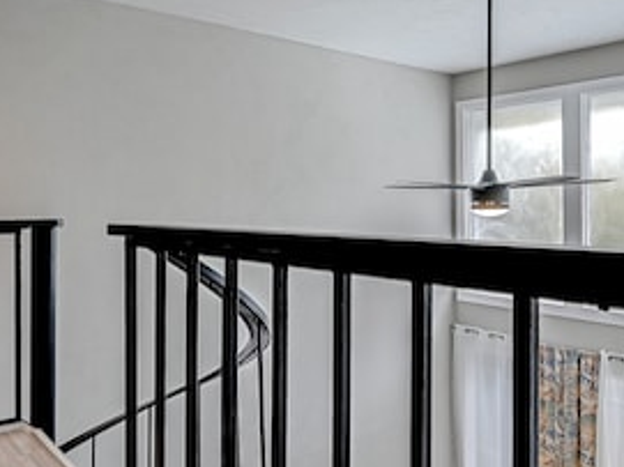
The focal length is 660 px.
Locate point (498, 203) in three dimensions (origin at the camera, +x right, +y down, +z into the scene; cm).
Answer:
(91, -17, 344)

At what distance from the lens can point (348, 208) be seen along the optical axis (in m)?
5.38

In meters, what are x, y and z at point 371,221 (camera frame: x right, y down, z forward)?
(0.46, -0.12, 5.55)

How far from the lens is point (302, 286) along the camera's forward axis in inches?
193

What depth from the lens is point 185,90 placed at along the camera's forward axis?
13.8 feet

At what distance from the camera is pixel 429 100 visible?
5982 mm

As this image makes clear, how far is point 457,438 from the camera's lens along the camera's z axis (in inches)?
236

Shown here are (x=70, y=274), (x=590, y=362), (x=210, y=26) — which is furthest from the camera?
(x=590, y=362)

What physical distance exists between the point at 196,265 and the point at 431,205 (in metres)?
4.79

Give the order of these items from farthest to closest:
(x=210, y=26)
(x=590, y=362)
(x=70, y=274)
(x=590, y=362)
(x=210, y=26)
(x=70, y=274)

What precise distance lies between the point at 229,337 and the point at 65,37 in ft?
9.27

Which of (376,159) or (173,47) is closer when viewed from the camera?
(173,47)

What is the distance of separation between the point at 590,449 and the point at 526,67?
291cm

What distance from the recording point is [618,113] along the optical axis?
5167mm

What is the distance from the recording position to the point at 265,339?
134 inches

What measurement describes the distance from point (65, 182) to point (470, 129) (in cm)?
381

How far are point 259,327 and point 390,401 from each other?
2.90m

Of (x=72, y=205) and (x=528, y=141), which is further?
(x=528, y=141)

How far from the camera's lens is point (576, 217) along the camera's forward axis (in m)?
5.34

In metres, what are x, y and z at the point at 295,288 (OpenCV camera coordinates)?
(-0.14, 0.37, 4.85)

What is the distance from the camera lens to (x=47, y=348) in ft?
8.94

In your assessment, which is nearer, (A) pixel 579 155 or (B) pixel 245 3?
(B) pixel 245 3

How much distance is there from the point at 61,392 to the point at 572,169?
4049 millimetres
